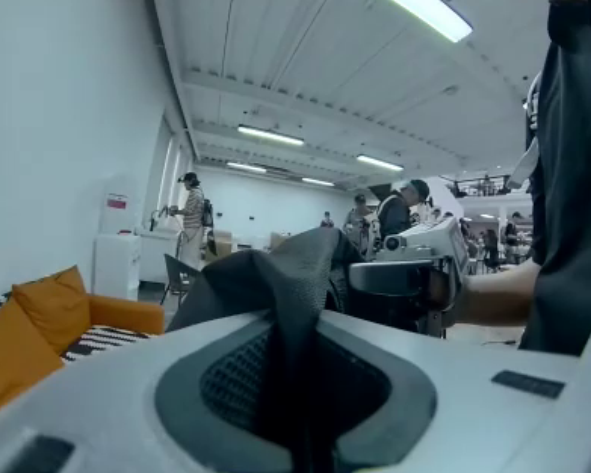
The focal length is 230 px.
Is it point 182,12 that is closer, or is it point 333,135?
point 182,12

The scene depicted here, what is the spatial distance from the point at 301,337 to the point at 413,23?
206.5 centimetres

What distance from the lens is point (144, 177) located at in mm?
2162

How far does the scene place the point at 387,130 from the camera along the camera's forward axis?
317.0 centimetres

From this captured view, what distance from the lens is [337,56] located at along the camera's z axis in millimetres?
1767

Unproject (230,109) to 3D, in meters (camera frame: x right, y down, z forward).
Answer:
(-1.010, -1.957, 3.118)

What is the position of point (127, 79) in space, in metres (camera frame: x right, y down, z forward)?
(-1.271, -1.148, 1.222)

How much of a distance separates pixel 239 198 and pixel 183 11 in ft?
11.310

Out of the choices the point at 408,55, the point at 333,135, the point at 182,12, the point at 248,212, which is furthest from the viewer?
the point at 248,212

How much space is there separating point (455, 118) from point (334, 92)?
174.0 centimetres

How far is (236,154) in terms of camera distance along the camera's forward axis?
420.4 centimetres

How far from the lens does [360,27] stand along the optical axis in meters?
1.354

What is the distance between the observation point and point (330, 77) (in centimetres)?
213.6

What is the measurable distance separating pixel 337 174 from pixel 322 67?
282.1 centimetres

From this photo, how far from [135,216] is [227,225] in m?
3.043

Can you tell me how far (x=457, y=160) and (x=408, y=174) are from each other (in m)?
1.027

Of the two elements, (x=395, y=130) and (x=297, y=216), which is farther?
(x=297, y=216)

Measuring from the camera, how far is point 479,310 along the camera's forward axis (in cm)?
25.1

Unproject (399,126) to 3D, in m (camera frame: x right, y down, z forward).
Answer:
(1.629, -1.653, 3.095)

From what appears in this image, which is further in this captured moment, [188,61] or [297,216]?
[297,216]

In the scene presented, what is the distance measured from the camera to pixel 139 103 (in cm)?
156.9

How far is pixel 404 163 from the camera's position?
420.0 cm

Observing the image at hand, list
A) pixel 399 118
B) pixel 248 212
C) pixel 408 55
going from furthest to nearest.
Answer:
1. pixel 248 212
2. pixel 399 118
3. pixel 408 55
